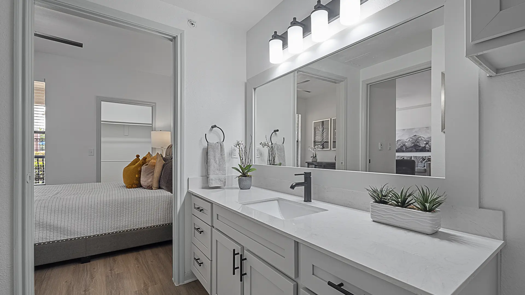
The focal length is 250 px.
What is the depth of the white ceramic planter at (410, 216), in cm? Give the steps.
Edges: (370, 214), (441, 223)
Physical span ≈ 29.6 cm
Span in pixels = √((441 − 370)² + (223 − 214)²) = 72 px
Depth = focal length × physical span ÷ span in pixels = 250 × 29.6 ÷ 72 = 102.8 cm
